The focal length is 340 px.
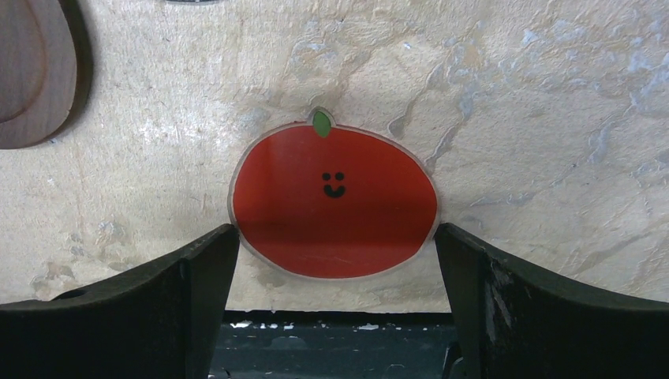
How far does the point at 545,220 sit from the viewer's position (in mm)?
148

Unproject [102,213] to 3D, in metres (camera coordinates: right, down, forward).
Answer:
(-0.106, 0.008, 0.151)

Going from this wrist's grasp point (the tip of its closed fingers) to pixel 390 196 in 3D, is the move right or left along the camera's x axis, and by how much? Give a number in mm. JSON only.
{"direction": "right", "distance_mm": 22}

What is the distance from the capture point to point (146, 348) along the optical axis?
0.079 meters

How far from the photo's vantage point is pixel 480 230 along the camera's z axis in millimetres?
152

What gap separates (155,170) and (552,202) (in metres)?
0.166

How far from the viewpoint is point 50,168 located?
14.0 cm

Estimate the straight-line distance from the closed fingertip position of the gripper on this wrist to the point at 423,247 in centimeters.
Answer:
4.1

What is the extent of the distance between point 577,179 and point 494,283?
2.93 inches

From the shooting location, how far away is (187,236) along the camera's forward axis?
0.157 metres

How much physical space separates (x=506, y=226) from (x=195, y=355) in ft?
0.431

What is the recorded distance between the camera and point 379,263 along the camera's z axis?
16.2 cm

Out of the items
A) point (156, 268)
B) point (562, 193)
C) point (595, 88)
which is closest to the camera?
point (156, 268)

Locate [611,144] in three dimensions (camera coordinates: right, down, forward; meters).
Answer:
(0.103, -0.019, 0.129)

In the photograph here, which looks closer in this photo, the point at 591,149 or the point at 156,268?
the point at 156,268

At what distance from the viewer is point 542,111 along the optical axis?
123 millimetres

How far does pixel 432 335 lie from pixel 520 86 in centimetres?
13.3

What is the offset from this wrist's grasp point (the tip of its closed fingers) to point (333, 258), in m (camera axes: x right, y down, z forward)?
(-0.002, 0.014, 0.010)

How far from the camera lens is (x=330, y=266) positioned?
163 millimetres

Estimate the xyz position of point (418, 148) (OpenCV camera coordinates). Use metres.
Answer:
(0.030, -0.018, 0.132)

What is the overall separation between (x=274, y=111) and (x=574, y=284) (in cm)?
10.6

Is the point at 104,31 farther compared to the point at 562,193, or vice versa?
the point at 562,193

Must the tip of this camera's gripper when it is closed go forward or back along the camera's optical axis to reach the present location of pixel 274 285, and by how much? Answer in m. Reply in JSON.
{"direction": "forward", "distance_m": 0.023}

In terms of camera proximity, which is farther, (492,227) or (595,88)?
(492,227)

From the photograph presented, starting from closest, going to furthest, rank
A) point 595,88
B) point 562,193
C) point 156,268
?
point 156,268
point 595,88
point 562,193

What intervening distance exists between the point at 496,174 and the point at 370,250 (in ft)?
0.205

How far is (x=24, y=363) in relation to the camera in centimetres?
5.3
